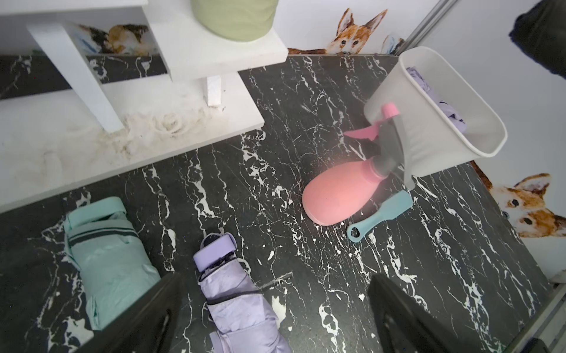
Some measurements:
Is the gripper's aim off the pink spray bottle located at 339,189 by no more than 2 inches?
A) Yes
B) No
B)
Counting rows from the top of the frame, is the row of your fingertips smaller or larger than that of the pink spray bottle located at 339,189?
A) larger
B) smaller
A)
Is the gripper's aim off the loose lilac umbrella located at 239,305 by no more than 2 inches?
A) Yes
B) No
B)
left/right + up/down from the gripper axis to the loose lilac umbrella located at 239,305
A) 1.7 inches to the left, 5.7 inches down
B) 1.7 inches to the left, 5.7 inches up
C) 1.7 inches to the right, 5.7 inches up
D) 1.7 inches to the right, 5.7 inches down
A)
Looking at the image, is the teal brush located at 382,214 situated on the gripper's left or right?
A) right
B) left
A)
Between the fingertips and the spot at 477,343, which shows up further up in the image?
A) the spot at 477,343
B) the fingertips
B)
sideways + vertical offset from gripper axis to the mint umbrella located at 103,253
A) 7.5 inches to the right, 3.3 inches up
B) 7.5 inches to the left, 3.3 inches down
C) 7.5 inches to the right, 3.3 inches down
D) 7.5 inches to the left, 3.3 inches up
B)
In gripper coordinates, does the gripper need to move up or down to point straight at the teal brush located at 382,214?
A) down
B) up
A)
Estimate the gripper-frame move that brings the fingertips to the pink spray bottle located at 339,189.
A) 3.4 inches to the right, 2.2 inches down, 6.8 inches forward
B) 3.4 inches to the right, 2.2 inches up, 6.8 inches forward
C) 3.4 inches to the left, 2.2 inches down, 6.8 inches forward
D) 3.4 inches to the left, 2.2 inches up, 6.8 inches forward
A)
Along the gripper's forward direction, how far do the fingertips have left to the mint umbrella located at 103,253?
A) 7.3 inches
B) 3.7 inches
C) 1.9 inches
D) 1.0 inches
B)
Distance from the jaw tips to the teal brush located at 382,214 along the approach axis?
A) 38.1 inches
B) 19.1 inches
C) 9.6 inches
C)
